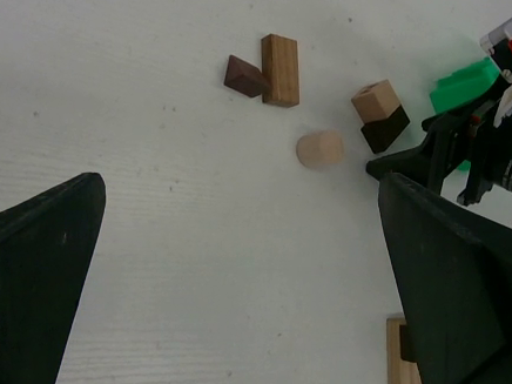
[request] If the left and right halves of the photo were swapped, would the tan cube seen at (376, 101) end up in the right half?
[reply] no
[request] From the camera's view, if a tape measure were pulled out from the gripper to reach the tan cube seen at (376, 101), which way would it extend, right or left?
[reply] right
